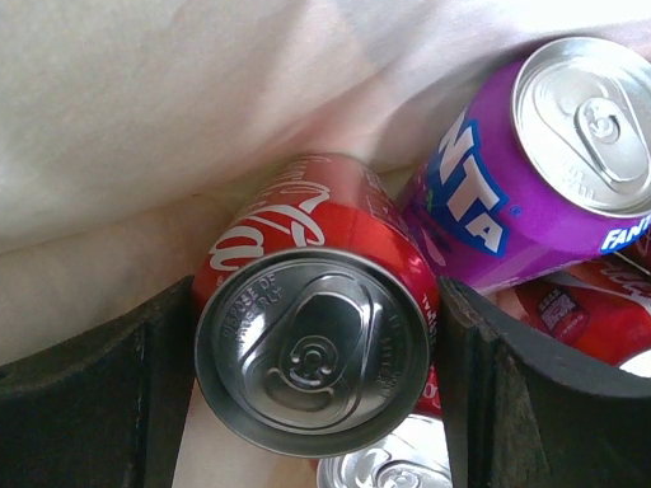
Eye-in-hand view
Q: fingertips—the red cola can at x=312, y=341 distance?
A: roughly 4.1 centimeters
Q: How far does the arm still need to advance before the fingertips are even with the purple Fanta can at x=538, y=174?
A: roughly 1.2 centimeters
Q: Which way is the purple Fanta can at x=538, y=174 from the gripper, left or right?
A: right
